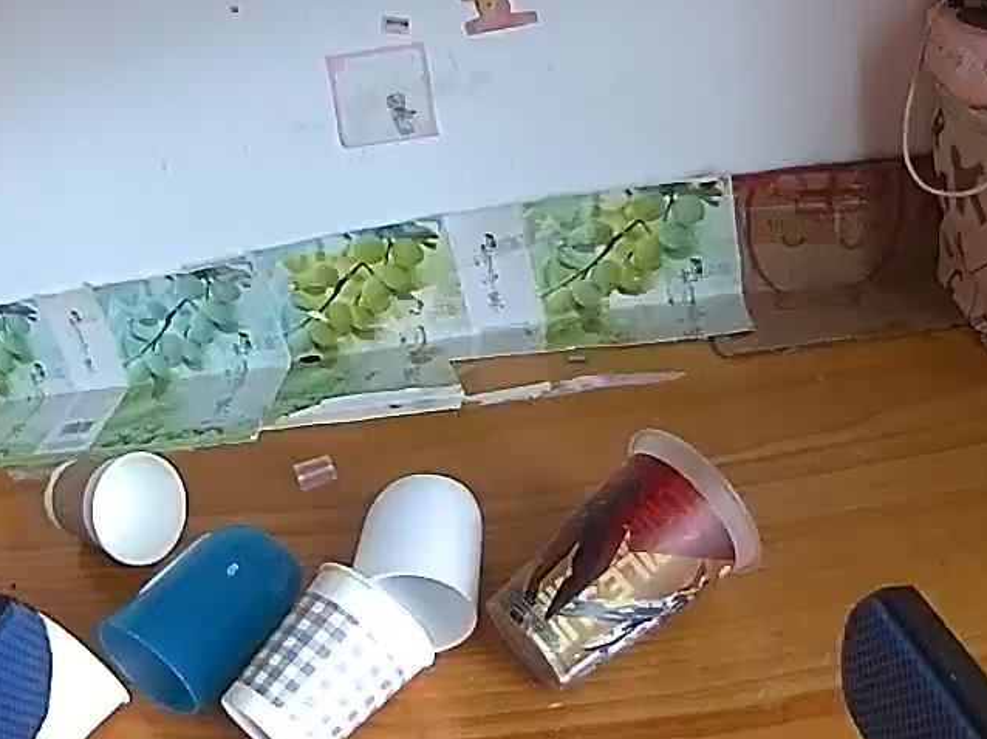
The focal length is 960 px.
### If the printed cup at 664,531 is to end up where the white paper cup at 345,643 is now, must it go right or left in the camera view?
left

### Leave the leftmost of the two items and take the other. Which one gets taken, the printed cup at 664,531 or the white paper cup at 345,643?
the printed cup

